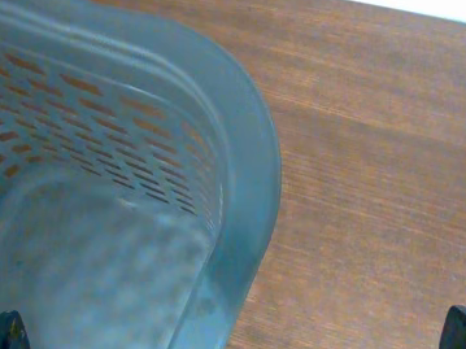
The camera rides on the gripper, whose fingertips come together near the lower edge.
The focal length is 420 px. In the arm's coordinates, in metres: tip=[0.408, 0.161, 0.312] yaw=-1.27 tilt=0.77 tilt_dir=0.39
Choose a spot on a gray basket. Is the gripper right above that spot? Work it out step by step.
Gray basket: at (49, 164)
Where the gripper would land: (265, 322)
Gap right in the image ≈ -0.214 m
Gap up in the image ≈ 0.150 m
Image right, in the arm's axes = (cos(yaw), sin(yaw)) = (cos(-1.27), sin(-1.27)) = (0.296, -0.955)
Image up, in the arm's axes = (-sin(yaw), cos(yaw)) = (0.955, 0.296)
Move = gap right × image right + gap up × image up = -0.214 × (0.296, -0.955) + 0.150 × (0.955, 0.296) = (0.080, 0.249) m
Target = tip + move = (0.408, 0.161) + (0.080, 0.249) = (0.488, 0.410) m
Length of the move = √(0.080² + 0.249²) = 0.262 m
Lined up (within 0.02 m)? 0.262 ≥ 0.02, so no
